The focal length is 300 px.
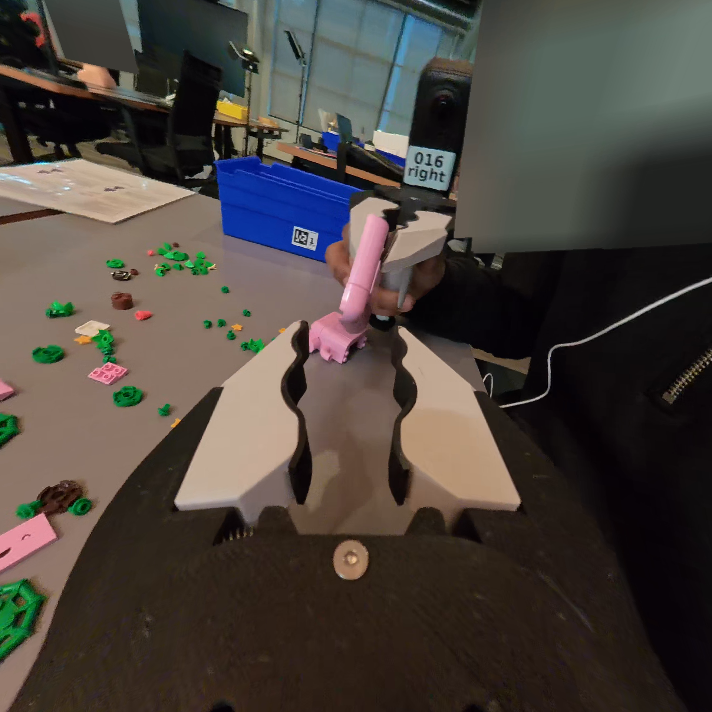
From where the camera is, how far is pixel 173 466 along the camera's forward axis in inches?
2.74

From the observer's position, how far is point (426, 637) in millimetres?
42

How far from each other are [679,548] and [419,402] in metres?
0.18

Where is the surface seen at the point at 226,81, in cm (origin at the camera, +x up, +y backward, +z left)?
(425.5, -463.5, 201.1)

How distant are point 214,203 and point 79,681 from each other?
28.73 inches

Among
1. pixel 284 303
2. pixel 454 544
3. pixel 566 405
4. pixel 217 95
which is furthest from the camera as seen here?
pixel 217 95

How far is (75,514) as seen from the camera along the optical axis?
0.14m

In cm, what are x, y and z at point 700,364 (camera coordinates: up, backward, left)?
(-0.5, -17.2, -19.8)

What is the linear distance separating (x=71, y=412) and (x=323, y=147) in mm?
2225

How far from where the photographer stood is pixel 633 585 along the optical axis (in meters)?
0.17

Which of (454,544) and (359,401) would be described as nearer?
(454,544)

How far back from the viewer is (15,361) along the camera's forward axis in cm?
20.7

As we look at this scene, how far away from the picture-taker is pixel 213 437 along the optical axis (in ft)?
0.25

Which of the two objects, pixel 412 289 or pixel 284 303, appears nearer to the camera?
pixel 412 289

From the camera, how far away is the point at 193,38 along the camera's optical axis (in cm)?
439.8

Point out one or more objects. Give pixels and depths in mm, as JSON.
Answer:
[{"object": "pink assembly", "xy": [364, 266], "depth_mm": 134}, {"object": "black jacket", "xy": [597, 346], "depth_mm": 244}, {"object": "small pink plate", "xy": [108, 373], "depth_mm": 216}, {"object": "printed sheet", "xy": [88, 188], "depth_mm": 490}, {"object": "grey table", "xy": [250, 308], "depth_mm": 343}, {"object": "blue bin", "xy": [277, 204], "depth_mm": 460}]

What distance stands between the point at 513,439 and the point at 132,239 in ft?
1.64

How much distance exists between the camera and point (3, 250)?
11.87 inches
